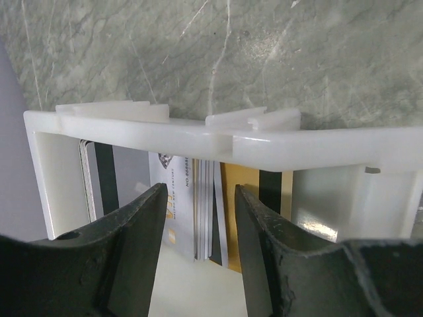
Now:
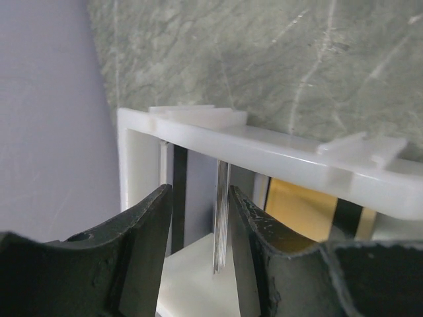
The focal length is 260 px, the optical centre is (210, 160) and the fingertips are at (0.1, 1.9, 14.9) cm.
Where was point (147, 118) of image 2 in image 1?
[54, 117]
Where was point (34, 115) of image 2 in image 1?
out of view
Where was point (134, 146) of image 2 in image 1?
[46, 149]
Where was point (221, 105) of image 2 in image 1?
[140, 100]
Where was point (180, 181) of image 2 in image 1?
[108, 179]
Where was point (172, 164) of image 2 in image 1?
[96, 163]
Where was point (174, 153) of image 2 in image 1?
[95, 151]
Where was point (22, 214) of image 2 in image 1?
out of view
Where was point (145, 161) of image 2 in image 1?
[63, 164]
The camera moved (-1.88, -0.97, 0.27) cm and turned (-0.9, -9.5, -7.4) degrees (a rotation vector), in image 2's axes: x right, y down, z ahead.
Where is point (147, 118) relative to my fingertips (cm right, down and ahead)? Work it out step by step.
Same point in image 1: (54, 117)
Lens distortion: small
With the camera's turn undone = (54, 117) rotated by (0.9, 9.5, 7.4) degrees = (114, 101)
Disparity in x = 114 - 147 = -33 px
Pixels from centre = 114 - 210 = -96 px
Depth = (focal length * move right - pixels from centre * move ahead) / disparity = (260 * (-1.88) - (-96) * 0.27) / (-33) = (-488.8 - (-25.92)) / (-33) = -462.88 / (-33) = 14.0 cm
Right of the camera = (x - centre x) * depth / focal length = (147 - 210) * 14.0 / 260 = -3.4 cm
Down from the camera = (y - centre y) * depth / focal length = (118 - 160) * 14.0 / 260 = -2.3 cm
From the fingertips = (right, down, depth) - fingertips = (-3.4, -2.3, 14.0) - (0.1, 1.9, 14.9) = (-3.5, -4.2, -0.9) cm
Between the fingers? no
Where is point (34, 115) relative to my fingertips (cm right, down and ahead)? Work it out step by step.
Same point in image 1: out of view, so can't triangulate
Depth by eye ~ 28.5 cm
Right of the camera ~ -19.6 cm
Down from the camera ~ -5.0 cm
From the fingertips = (right, down, depth) - fingertips = (-19.6, -5.0, 28.5) - (0.1, 1.9, 14.9) = (-19.7, -6.9, 13.6) cm
Between the fingers? no
